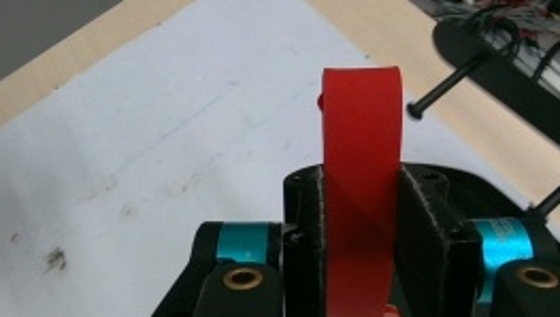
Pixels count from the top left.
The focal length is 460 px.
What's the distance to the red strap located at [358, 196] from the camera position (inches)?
4.3 inches.
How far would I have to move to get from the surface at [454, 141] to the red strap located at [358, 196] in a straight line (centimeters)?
30.7 centimeters.
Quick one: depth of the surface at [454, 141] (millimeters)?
386 millimeters.
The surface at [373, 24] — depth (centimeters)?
48.2 centimeters.
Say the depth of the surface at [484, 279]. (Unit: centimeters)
7.6 centimeters.
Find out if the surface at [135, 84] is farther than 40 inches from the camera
No.
